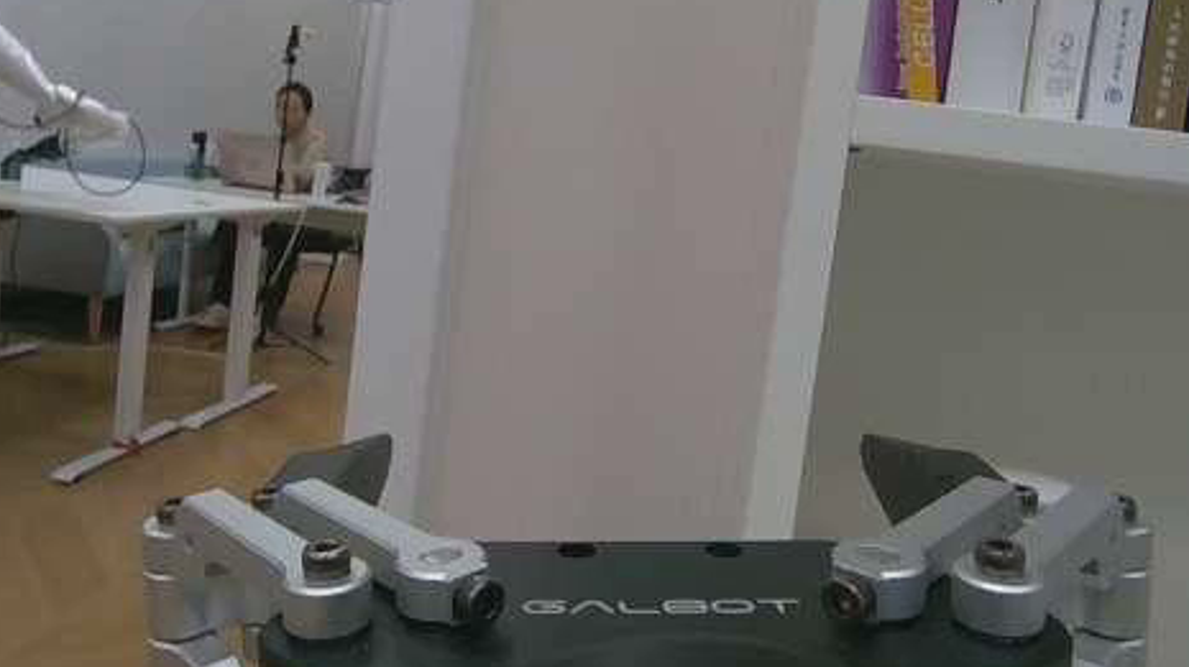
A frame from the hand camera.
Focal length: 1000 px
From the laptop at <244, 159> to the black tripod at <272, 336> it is 0.83 m.
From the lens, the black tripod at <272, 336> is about 4.57 m away.
